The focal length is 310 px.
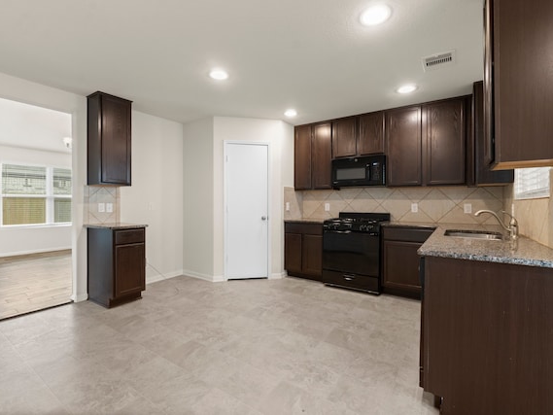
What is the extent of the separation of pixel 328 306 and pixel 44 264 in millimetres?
5085

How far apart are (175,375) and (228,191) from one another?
263 cm

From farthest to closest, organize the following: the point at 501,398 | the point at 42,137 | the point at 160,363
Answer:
the point at 42,137 > the point at 160,363 > the point at 501,398

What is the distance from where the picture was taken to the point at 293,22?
218cm

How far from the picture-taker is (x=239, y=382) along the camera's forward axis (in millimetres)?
2001

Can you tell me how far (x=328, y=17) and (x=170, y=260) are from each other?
3739 millimetres

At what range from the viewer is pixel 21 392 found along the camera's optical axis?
1.90m

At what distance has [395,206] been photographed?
4190 mm

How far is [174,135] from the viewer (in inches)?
181

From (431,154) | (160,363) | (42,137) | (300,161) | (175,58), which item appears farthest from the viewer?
(42,137)

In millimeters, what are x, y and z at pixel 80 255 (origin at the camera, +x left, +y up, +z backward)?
(2256, -548, -3508)

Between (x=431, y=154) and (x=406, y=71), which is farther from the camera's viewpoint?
(x=431, y=154)

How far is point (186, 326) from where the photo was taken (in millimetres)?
2813

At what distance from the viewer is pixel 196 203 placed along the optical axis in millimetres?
4514

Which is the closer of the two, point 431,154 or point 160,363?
point 160,363

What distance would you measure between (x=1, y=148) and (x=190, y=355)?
6.36m

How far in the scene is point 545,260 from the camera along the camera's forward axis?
145 centimetres

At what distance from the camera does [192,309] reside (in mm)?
3217

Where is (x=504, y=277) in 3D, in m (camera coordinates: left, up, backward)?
(-1.17, -0.36, -1.56)

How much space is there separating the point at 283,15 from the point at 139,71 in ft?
5.15

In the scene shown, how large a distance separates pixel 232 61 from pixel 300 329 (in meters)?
2.47

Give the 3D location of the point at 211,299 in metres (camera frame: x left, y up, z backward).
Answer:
(0.75, -1.07, -3.52)

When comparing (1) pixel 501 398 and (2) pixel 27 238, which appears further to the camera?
(2) pixel 27 238
